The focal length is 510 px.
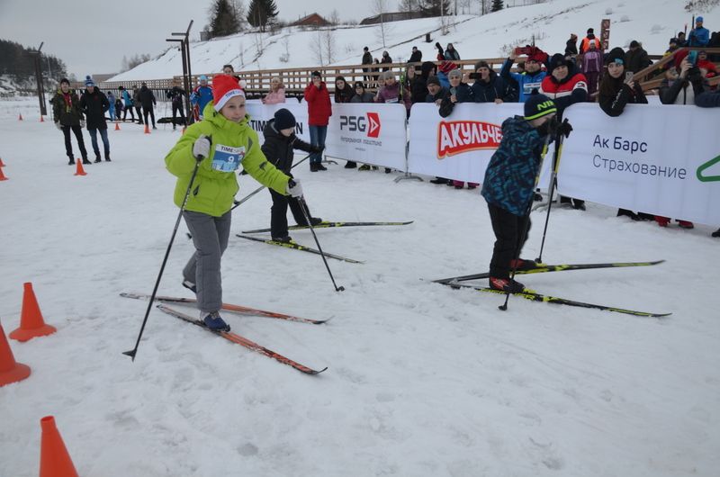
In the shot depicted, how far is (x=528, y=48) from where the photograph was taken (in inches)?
323

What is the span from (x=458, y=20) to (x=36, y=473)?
64.7m

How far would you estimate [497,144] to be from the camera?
7.98m

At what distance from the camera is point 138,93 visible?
24.7 meters

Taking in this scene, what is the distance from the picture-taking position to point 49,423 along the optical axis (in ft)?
6.97

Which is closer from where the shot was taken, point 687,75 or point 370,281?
point 370,281

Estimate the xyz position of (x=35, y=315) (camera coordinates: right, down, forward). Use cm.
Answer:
(-249, 59, 389)

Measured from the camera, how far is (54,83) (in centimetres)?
7069

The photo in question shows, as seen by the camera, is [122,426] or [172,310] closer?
[122,426]

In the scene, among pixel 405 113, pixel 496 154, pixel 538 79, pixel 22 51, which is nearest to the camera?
pixel 496 154

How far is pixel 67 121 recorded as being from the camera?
39.5 ft

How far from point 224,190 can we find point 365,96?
8.93 meters

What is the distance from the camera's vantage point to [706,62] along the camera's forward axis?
7887 mm

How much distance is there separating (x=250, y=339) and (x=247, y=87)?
34535 millimetres

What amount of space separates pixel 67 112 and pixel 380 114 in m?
7.53

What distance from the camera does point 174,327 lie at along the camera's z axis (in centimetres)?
396

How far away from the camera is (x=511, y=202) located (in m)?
4.35

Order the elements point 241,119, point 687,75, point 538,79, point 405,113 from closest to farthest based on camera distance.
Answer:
point 241,119 → point 687,75 → point 538,79 → point 405,113

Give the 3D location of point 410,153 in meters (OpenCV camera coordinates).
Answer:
(0.98, -1.63, 9.72)

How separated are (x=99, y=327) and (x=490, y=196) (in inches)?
134

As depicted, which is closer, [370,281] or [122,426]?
[122,426]

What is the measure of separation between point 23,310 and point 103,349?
31.6 inches

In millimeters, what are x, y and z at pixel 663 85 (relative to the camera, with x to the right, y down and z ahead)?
(5075, -2549, 8461)
